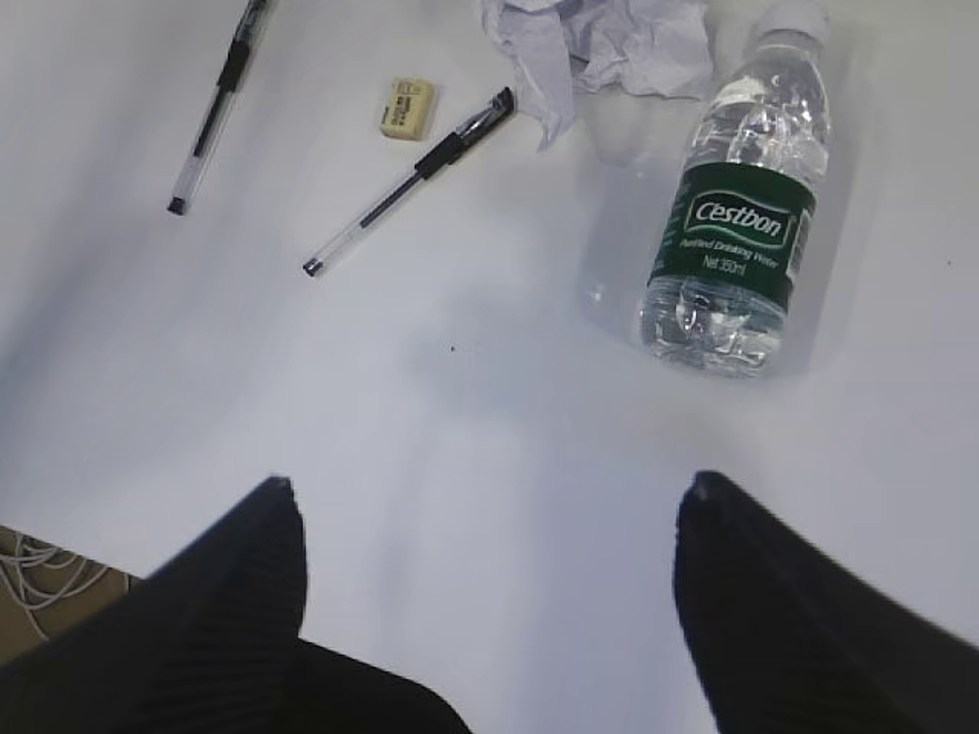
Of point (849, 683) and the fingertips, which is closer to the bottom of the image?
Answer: point (849, 683)
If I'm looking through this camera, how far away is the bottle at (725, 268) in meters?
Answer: 0.311m
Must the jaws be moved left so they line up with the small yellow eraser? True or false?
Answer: true
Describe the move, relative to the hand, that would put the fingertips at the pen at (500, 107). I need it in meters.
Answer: 0.015m right, 0.018m up, 0.327m forward
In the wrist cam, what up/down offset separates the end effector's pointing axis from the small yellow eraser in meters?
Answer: 0.014m up
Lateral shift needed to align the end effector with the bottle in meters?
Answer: 0.103m right
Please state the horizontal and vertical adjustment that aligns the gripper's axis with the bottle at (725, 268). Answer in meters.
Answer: 0.103m right, 0.029m down
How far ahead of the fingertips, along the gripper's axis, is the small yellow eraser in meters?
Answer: 0.334m
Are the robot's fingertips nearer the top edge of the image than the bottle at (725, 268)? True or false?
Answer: false
